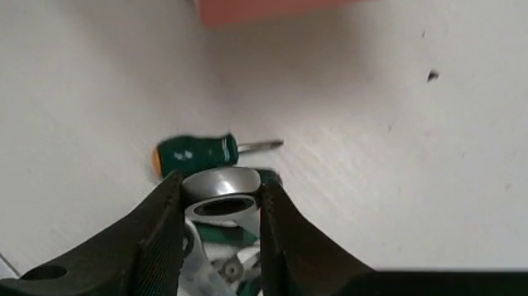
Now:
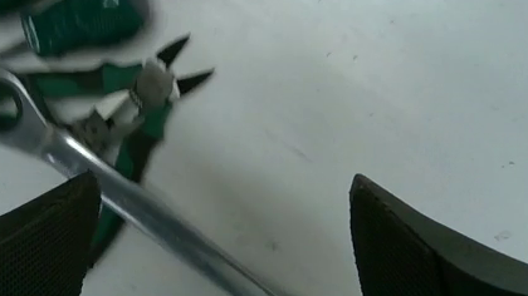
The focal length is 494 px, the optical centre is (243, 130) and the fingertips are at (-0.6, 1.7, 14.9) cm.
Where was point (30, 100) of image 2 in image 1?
[199, 242]
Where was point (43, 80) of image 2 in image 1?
[201, 228]
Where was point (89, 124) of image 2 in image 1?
[229, 265]
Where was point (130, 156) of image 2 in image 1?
[250, 292]
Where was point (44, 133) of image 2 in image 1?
[202, 264]
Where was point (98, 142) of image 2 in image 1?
[233, 278]
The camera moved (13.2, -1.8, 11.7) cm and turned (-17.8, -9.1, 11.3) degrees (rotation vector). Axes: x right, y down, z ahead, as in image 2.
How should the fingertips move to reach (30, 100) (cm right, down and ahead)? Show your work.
Match in image 1: (199, 242)
Lens distortion: small
With the camera's turn undone = (199, 242) rotated by (17.8, 9.1, -11.3) degrees = (285, 86)
Shift in x = 285 - 30 = 255 px
Pixels from centre = 285 - 243 = 42 px
Depth = (focal length * move right - pixels from centre * move ahead) / shift = (494 * 13.2 - 42 * 11.7) / 255 = (6520.8 - 491.4) / 255 = 6029.4 / 255 = 23.6 cm
Right of the camera = (x - centre x) * depth / focal length = (30 - 243) * 23.6 / 494 = -10.2 cm
Down from the camera = (y - centre y) * depth / focal length = (100 - 130) * 23.6 / 494 = -1.4 cm
From the fingertips = (right, down, depth) - fingertips = (-10.2, -1.4, 23.6) - (-0.6, 1.7, 14.9) = (-9.6, -3.1, 8.7) cm
Between the fingers? no
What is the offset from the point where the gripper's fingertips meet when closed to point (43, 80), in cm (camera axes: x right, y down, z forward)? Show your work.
Match in image 1: (201, 228)
Lens distortion: small
With the camera's turn undone = (201, 228) rotated by (17.8, 9.1, -11.3) degrees = (284, 72)
Shift in x = 284 - 43 = 241 px
Pixels from centre = 284 - 243 = 41 px
Depth = (focal length * move right - pixels from centre * move ahead) / shift = (494 * 13.2 - 41 * 11.7) / 241 = (6520.8 - 479.7) / 241 = 6041.1 / 241 = 25.1 cm
Right of the camera = (x - centre x) * depth / focal length = (43 - 243) * 25.1 / 494 = -10.2 cm
Down from the camera = (y - centre y) * depth / focal length = (80 - 130) * 25.1 / 494 = -2.5 cm
From the fingertips = (right, down, depth) - fingertips = (-10.2, -2.5, 25.1) - (-0.6, 1.7, 14.9) = (-9.6, -4.2, 10.2) cm
Between the fingers? no
